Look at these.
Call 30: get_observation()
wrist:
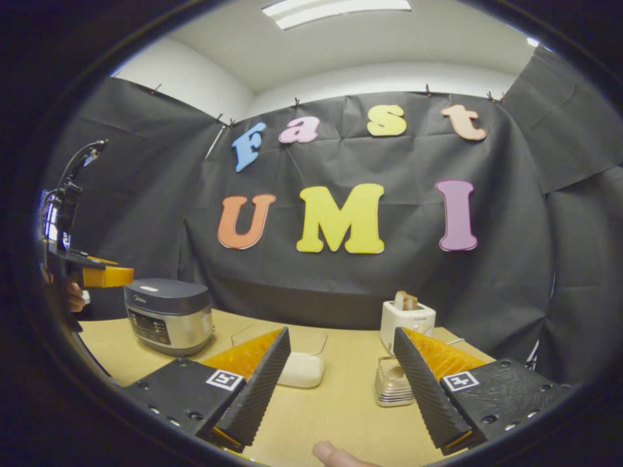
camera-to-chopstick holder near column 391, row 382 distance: 25 centimeters.
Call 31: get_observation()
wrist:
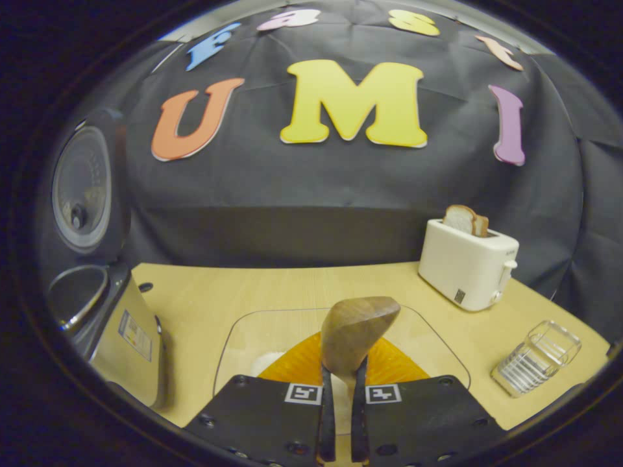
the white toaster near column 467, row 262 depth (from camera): 32 centimeters.
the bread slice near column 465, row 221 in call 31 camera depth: 37 centimeters.
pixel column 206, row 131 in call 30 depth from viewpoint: 135 centimeters.
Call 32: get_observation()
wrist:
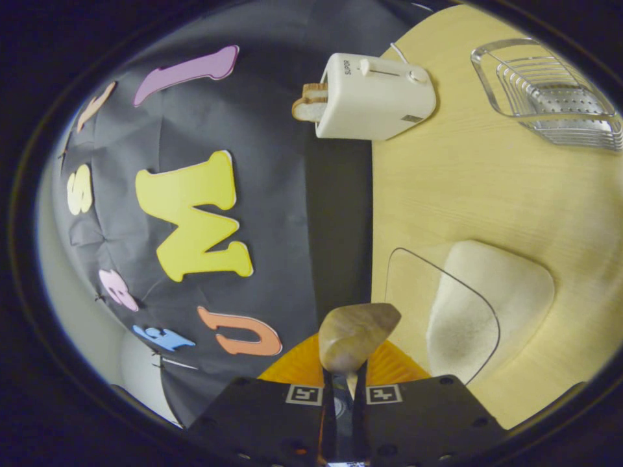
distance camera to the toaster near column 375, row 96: 23 centimeters.
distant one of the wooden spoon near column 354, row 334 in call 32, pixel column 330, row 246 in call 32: Pixel column 330, row 246 in call 32.
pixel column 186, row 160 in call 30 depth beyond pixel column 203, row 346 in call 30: 79 centimeters.
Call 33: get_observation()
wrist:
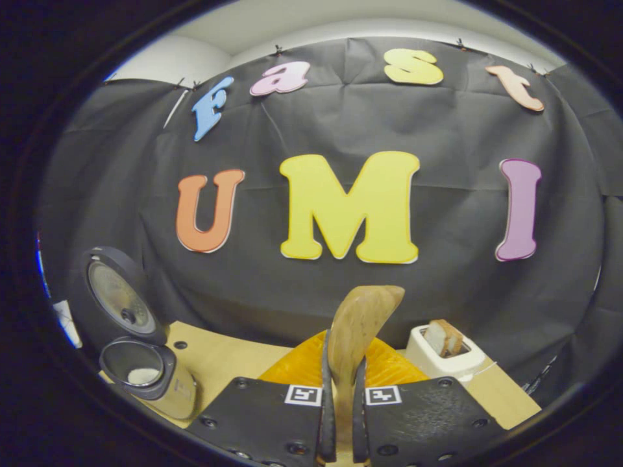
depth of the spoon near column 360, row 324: 9 centimeters.
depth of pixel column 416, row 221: 46 centimeters.
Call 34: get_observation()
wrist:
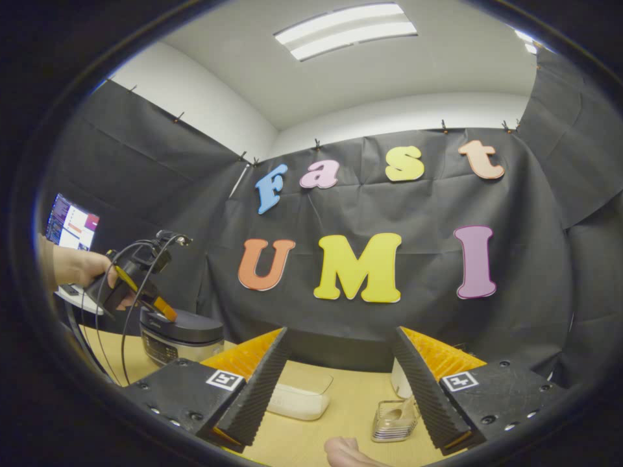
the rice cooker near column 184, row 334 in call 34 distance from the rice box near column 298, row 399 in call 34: 34 centimeters.
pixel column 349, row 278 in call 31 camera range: 48 centimeters.
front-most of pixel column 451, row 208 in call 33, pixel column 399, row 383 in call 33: Pixel column 399, row 383 in call 33.
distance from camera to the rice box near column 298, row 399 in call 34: 38 centimeters.
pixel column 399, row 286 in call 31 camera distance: 42 centimeters.
